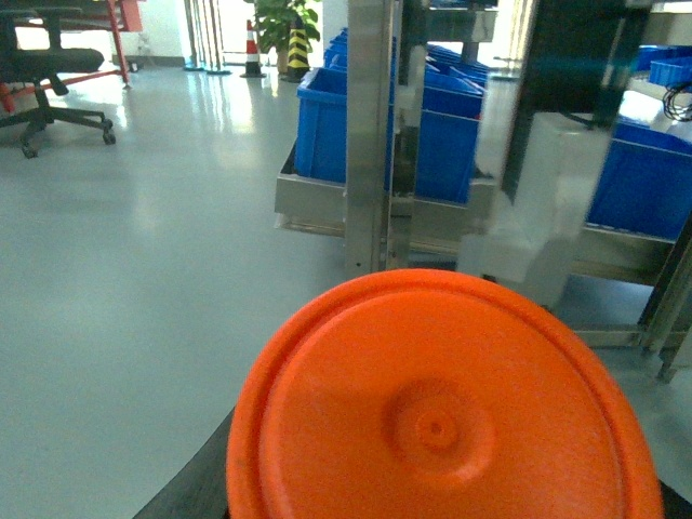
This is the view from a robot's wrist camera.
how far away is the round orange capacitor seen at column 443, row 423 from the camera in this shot About 7.0 centimetres from the camera.
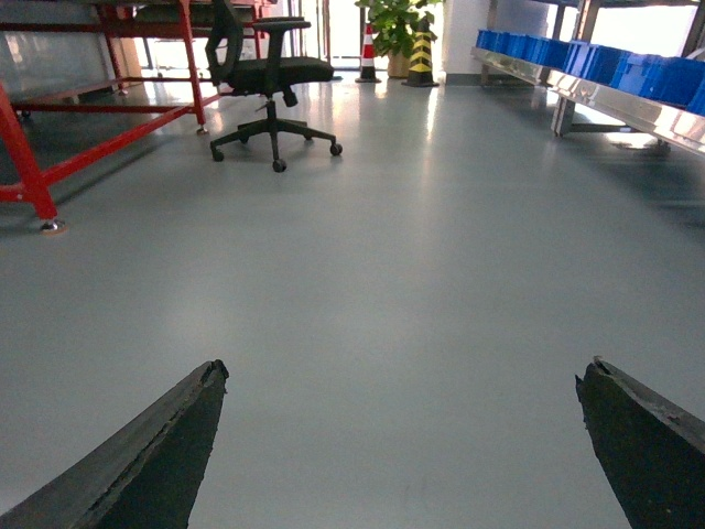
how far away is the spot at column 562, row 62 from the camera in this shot About 242.3 centimetres from the camera.
